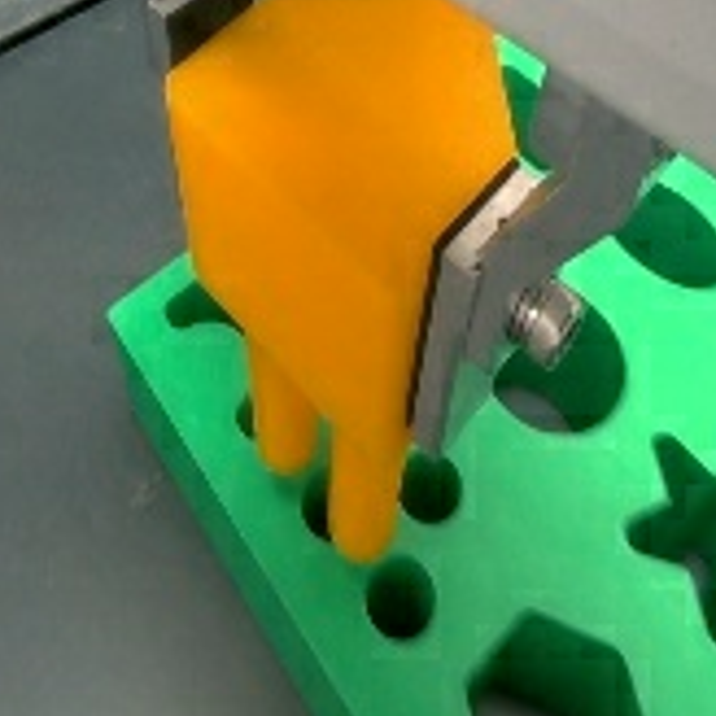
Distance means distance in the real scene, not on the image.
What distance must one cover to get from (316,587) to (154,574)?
0.085m

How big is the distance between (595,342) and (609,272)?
0.022 m

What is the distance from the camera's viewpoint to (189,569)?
0.858 ft

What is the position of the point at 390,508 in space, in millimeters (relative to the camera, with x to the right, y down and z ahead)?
(9, 31, 189)

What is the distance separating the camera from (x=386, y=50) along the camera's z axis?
0.489 ft

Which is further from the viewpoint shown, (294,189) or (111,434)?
(111,434)

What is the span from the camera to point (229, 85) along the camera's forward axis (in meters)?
0.143

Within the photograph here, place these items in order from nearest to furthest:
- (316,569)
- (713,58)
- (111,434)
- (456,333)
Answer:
(713,58) < (456,333) < (316,569) < (111,434)

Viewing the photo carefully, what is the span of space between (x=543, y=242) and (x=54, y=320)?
0.879ft

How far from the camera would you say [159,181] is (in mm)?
366

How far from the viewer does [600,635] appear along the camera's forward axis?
207mm

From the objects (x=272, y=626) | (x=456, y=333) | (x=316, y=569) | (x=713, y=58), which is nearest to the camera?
(x=713, y=58)

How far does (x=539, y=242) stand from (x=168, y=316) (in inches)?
7.07

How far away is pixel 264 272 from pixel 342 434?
0.041 metres

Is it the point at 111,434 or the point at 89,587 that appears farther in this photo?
the point at 111,434

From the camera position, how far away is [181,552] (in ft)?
0.868

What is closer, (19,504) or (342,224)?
(342,224)

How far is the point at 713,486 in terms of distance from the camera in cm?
23.9

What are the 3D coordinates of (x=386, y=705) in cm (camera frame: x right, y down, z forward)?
(0.8, 7.5, 19.3)

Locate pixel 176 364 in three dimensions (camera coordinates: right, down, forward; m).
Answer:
(-0.067, 0.002, 0.246)

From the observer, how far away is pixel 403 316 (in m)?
0.126

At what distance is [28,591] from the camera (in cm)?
25.3

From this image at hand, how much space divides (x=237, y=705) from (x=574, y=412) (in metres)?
0.164
